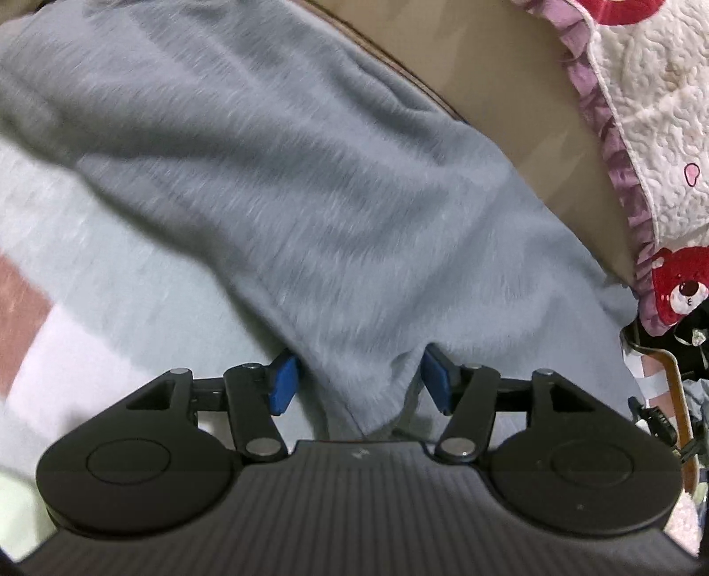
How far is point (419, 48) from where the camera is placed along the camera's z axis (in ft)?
1.188

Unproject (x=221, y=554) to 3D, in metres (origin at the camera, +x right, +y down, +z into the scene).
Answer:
(-0.021, 0.040, 0.034)

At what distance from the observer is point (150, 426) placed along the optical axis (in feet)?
0.199

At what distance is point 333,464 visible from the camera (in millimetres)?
58

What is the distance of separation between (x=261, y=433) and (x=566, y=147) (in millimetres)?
514

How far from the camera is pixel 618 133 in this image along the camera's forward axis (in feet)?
1.035

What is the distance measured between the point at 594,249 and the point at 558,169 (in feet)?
0.565

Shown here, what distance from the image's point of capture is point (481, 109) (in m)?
0.399

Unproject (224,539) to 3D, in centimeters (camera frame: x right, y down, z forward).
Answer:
(-2.1, 3.9, 3.7)

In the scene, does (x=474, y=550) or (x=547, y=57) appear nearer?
(x=474, y=550)

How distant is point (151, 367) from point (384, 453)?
0.128 metres

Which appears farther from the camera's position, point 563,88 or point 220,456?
point 563,88

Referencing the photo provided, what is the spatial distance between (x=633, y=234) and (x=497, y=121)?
29.9 cm

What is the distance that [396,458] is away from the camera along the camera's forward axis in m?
0.060

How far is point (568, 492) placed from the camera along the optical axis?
4.2cm

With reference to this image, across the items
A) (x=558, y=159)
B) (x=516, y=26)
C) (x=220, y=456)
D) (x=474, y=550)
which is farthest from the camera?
(x=558, y=159)

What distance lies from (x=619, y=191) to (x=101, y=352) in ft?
2.005

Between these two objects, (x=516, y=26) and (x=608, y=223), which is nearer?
(x=516, y=26)

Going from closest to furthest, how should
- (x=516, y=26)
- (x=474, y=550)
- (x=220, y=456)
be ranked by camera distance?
(x=474, y=550) < (x=220, y=456) < (x=516, y=26)

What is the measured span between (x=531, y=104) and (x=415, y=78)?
0.167 meters

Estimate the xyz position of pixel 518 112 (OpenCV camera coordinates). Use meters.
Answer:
(0.225, -0.245, 0.381)

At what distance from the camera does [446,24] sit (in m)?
0.323

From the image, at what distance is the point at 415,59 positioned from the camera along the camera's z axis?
0.376 meters
